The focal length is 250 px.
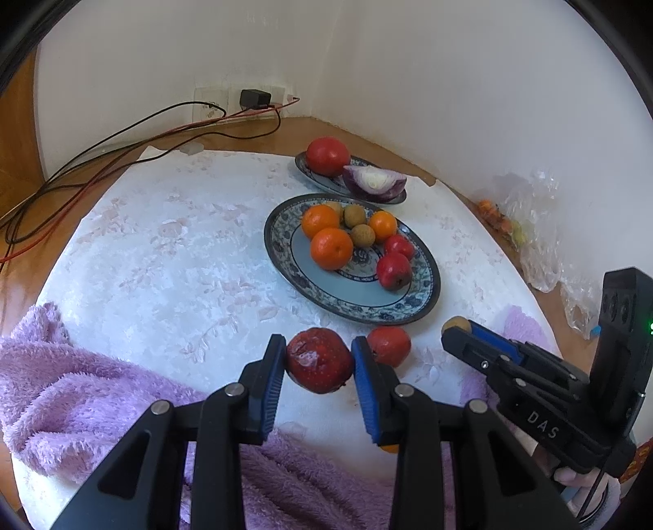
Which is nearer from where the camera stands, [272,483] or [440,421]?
[440,421]

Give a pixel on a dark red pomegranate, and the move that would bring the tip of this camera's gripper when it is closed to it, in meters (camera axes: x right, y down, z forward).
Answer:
(319,360), offset (0.002, -0.001, -0.028)

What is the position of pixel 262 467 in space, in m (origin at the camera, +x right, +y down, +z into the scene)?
(-0.025, 0.090, 0.093)

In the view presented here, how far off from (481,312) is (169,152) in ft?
1.66

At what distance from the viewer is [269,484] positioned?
86 millimetres

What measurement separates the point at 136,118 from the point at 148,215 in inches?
11.61

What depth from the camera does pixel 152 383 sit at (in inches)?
4.38

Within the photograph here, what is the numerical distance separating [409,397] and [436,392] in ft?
0.39

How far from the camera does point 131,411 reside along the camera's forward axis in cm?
8.2

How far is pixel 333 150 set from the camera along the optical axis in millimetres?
320

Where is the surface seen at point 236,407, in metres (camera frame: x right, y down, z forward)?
(-0.025, 0.041, 0.070)

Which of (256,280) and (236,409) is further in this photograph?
(256,280)

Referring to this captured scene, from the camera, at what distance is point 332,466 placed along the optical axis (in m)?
0.10

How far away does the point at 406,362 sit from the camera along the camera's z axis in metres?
0.18

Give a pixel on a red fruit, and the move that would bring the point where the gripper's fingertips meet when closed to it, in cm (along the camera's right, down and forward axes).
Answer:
(389, 344), offset (4.7, 0.7, 2.1)

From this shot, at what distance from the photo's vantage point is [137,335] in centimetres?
13.6

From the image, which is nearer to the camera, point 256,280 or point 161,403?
point 161,403

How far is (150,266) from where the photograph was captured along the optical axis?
0.17 meters

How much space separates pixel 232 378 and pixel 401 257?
16.2 cm

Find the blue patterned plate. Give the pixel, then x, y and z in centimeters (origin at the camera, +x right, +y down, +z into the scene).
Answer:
[425, 301], at (9.7, 2.0, 20.7)
